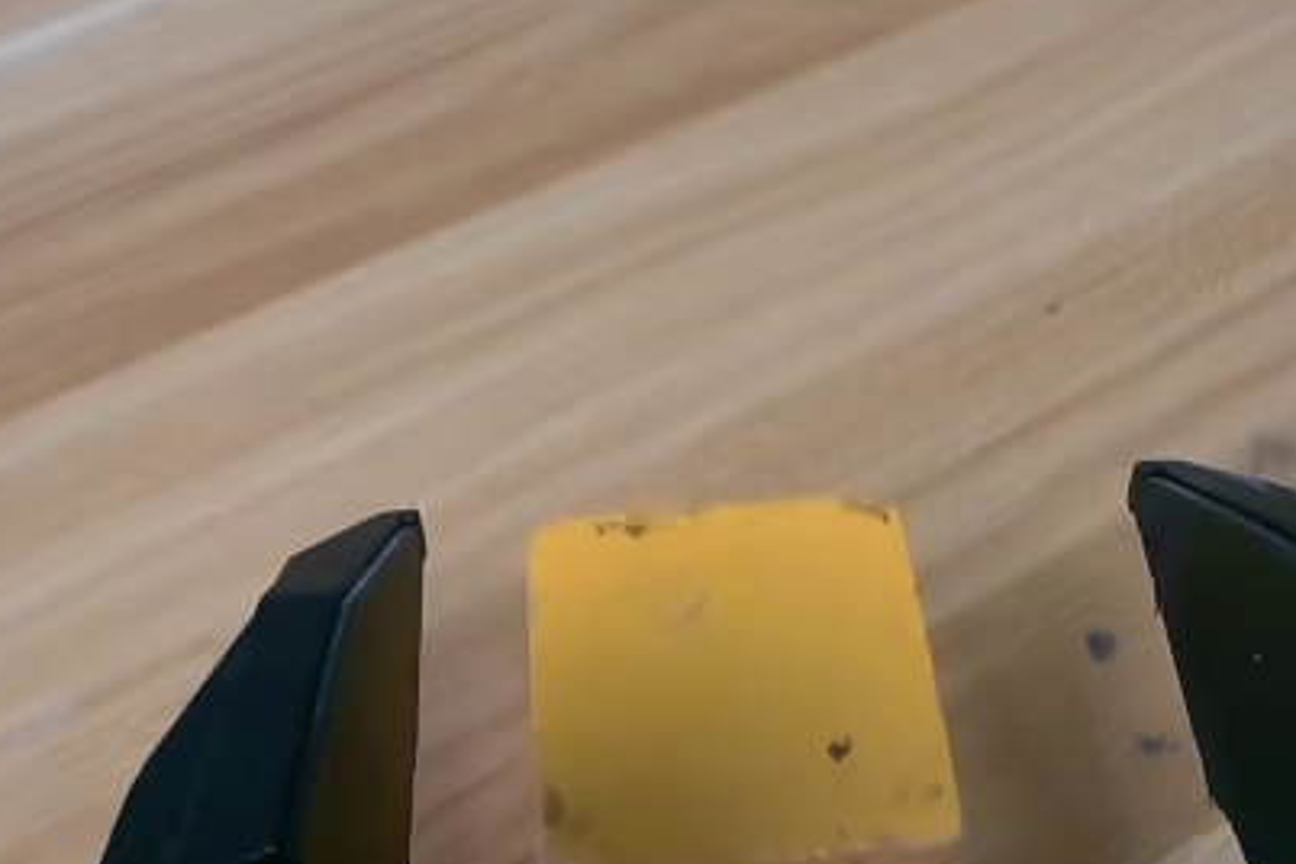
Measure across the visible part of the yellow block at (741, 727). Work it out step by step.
Physical size ≈ 3.8 cm
Edges: (538, 744), (943, 711)
Apparent size = sqrt((943 - 538)^2 + (744 - 711)^2) = 406 px
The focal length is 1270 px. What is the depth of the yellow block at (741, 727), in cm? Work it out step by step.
Depth = focal length * physical size / apparent size = 1270 * 3.8 / 406 = 11.9 cm
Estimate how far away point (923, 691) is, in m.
0.121
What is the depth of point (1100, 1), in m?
0.238
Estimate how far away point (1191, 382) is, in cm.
18.9
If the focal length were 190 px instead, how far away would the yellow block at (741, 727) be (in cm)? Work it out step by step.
Depth = focal length * physical size / apparent size = 190 * 3.8 / 406 = 1.8 cm
